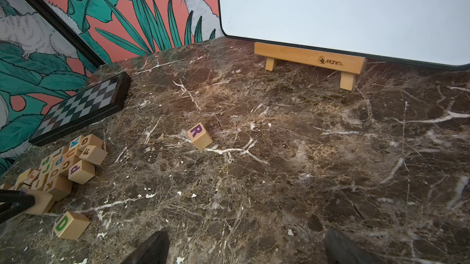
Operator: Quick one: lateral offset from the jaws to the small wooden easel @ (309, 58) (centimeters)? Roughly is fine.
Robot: Right 10 centimetres
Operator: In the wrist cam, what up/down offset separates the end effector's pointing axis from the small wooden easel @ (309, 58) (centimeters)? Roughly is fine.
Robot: Up 7 centimetres
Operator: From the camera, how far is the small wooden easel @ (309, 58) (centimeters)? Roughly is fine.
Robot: 28 centimetres
